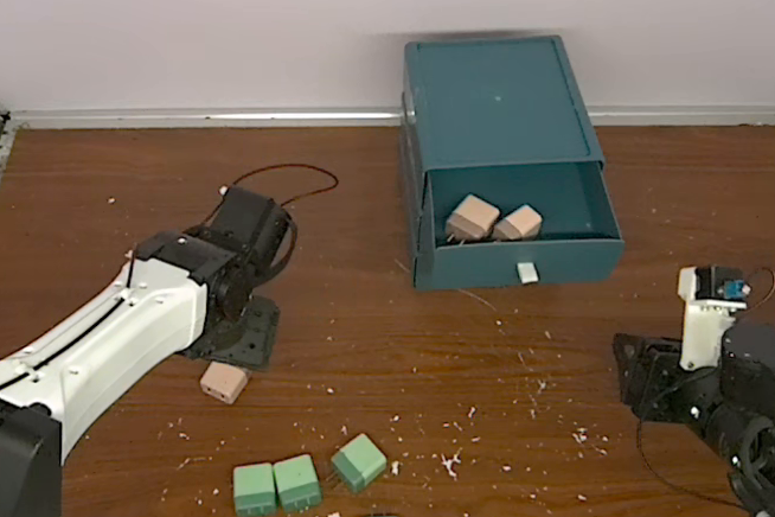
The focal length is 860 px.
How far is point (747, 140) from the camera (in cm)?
123.3
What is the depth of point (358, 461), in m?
0.89
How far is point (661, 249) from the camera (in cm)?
109.4
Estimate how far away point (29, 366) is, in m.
0.51
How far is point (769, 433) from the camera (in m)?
0.62
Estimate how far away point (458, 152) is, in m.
0.89
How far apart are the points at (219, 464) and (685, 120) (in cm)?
80.3
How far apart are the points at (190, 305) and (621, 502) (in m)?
0.53
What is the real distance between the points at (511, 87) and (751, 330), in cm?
39.2
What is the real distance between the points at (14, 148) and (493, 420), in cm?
75.8
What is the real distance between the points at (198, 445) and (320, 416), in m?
0.14
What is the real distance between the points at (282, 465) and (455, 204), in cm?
32.5
